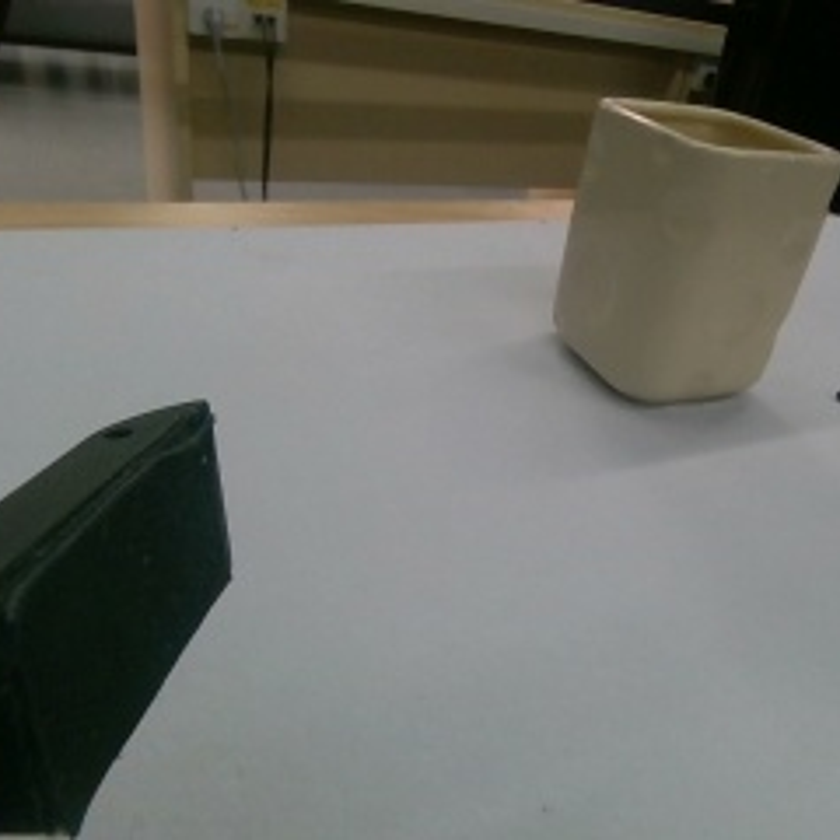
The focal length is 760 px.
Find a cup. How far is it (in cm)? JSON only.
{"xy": [705, 183], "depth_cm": 26.8}
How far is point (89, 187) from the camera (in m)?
2.269
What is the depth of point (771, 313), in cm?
31.4
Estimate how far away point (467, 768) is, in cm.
17.4
